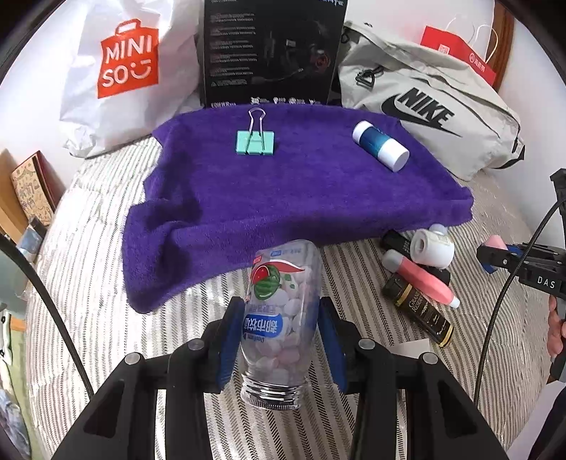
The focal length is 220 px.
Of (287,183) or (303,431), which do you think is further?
(287,183)

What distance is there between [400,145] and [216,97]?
0.914ft

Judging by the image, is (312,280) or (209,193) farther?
(209,193)

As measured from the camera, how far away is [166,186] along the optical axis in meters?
0.16

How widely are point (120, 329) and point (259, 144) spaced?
0.738 feet

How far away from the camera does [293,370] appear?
8.5 centimetres

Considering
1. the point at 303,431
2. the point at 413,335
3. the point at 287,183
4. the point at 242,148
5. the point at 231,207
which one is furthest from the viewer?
the point at 242,148

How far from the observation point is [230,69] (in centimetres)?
26.4

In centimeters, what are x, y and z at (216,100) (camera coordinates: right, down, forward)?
(-10.5, -21.1, 30.0)

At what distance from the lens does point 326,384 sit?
0.11m

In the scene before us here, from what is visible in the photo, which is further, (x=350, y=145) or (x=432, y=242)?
(x=350, y=145)

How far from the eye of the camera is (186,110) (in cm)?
28.1

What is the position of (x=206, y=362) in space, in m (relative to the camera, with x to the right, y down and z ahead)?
(-0.027, 0.046, 0.064)

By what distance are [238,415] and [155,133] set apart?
30.0cm

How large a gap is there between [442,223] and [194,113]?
0.32 metres

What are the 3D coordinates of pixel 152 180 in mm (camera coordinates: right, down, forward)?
(-108, -43, 157)

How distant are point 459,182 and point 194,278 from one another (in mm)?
425

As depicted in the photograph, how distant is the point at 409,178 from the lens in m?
0.25

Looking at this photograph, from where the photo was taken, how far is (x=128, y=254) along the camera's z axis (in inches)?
4.12

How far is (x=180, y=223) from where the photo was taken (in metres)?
0.14

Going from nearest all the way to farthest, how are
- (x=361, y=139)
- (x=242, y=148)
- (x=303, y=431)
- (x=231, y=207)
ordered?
(x=303, y=431) < (x=231, y=207) < (x=242, y=148) < (x=361, y=139)

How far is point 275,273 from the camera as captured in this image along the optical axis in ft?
0.33

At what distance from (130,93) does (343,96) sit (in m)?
0.35
